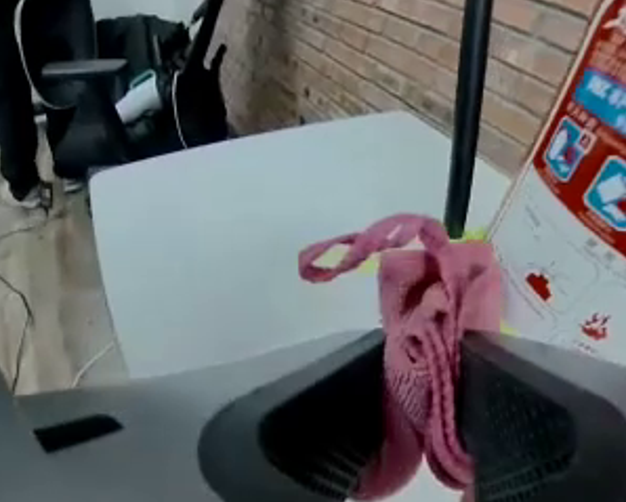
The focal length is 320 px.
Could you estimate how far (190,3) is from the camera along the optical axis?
1.66m

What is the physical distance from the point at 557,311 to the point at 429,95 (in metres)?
0.61

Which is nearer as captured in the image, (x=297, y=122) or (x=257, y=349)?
(x=257, y=349)

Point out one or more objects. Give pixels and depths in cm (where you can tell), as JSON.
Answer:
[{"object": "pink cloth", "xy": [429, 290], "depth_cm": 9.7}, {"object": "black hose", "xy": [473, 1]}]

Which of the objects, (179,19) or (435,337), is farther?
(179,19)

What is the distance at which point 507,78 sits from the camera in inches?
16.27

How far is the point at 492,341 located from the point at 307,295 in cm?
24.7

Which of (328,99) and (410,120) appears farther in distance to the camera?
(328,99)

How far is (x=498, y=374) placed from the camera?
0.252ft

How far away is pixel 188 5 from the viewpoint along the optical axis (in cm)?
166.3

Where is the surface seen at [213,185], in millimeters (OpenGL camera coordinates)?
(-132, 81, -426)

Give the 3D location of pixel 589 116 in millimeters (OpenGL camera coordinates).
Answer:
(89, 42, -71)

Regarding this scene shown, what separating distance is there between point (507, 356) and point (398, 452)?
5.9 centimetres

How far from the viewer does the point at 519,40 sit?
1.192 feet

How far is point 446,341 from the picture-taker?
0.10 m

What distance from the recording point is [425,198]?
1.448 feet

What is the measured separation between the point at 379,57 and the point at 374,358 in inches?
29.41

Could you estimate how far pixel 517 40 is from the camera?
36.6 centimetres
